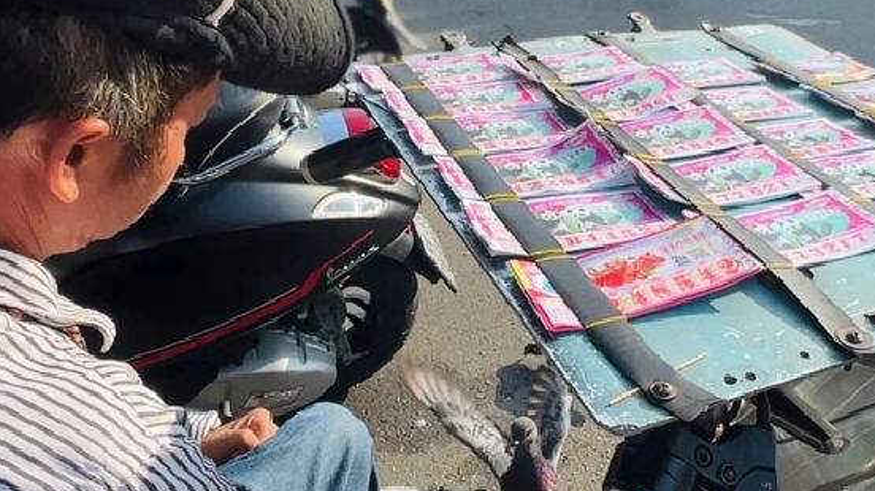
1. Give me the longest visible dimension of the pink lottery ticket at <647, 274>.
14.6 cm end to end.
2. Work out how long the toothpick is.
It measures roughly 6.8 cm.
